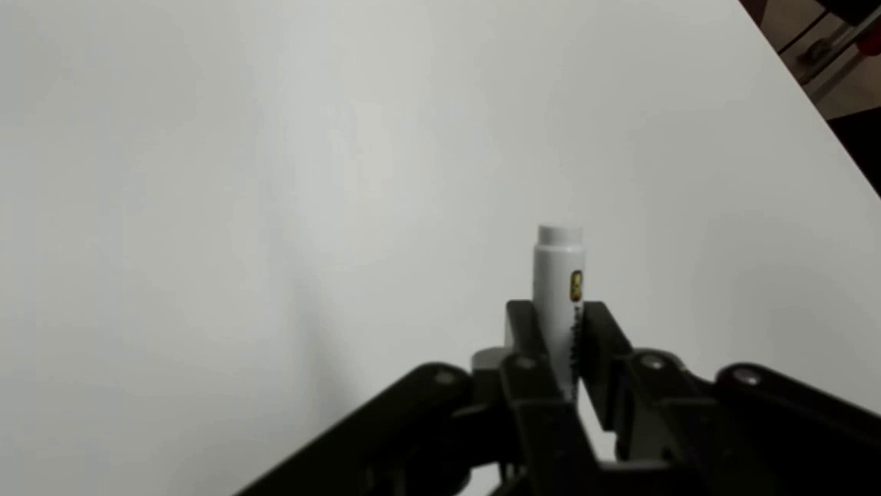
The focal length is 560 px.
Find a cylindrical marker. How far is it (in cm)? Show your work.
Position in the image: (559, 250)
Opposite edges: (535, 311), (582, 313)
Size in the image = √((582 - 535)² + (313 - 311)²) = 47 px
True size ≈ 1.3 cm
Distance = focal length · true size / size in the image = 560 · 1.3 / 47 = 15.5 cm
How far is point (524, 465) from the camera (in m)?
0.089
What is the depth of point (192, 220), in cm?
31.2
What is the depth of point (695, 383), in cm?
12.4
